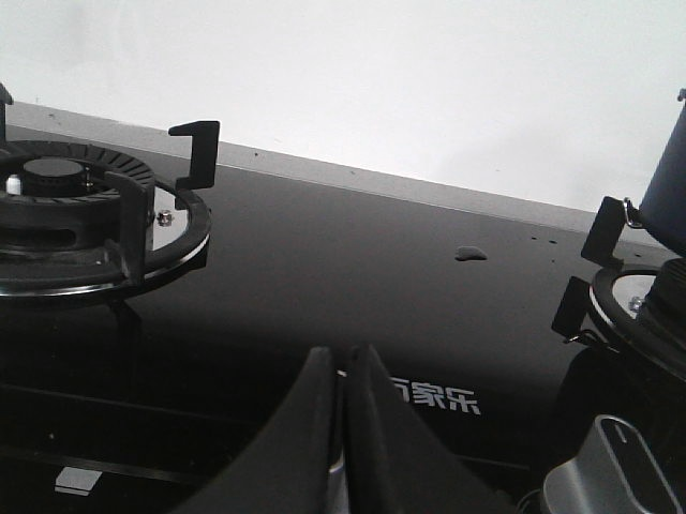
Q1. How much does the wrist need to advance for the fingertips to be even with the silver knob at pixel (611, 481)?
A: 4 centimeters
B: 2 centimeters
A1. A

Q2. How far forward must the end effector still travel before its fingertips draw level with the pot at pixel (667, 177)?
A: 7 centimeters
B: 20 centimeters
C: 12 centimeters
A2. B

Q3. Left or right of the gripper: the silver knob at pixel (611, 481)?
A: right
B: left
A3. A

